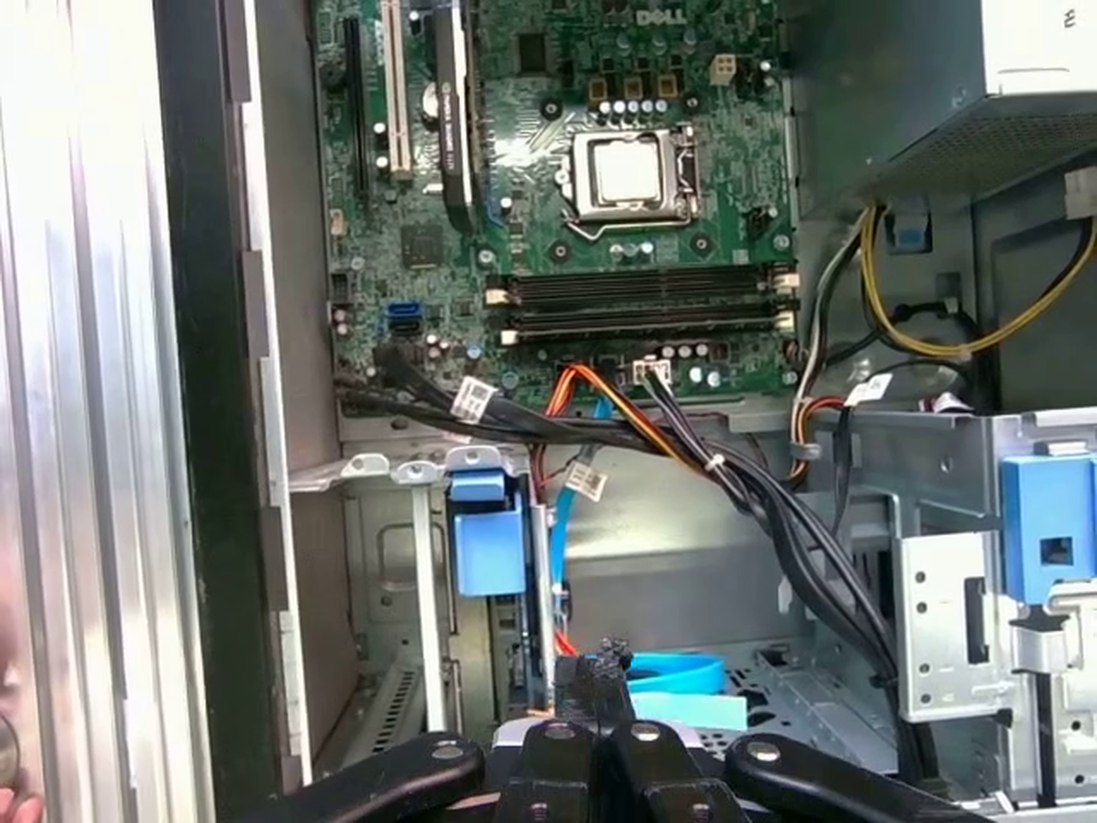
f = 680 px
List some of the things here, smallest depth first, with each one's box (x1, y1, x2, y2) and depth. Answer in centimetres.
1. blue plastic latch: [1001, 454, 1097, 605]; 21.1 cm
2. blue plastic latch: [451, 472, 526, 597]; 21.8 cm
3. black RAM slot: [432, 0, 477, 233]; 28.3 cm
4. black RAM slot: [343, 17, 369, 207]; 34.4 cm
5. yellow wire: [862, 206, 1097, 357]; 34.7 cm
6. black RAM slot: [511, 267, 766, 310]; 34.9 cm
7. black RAM slot: [513, 303, 775, 343]; 35.2 cm
8. silver CPU processor: [557, 125, 699, 238]; 35.3 cm
9. green motherboard: [314, 0, 799, 405]; 35.5 cm
10. blue plastic latch: [886, 197, 932, 255]; 37.5 cm

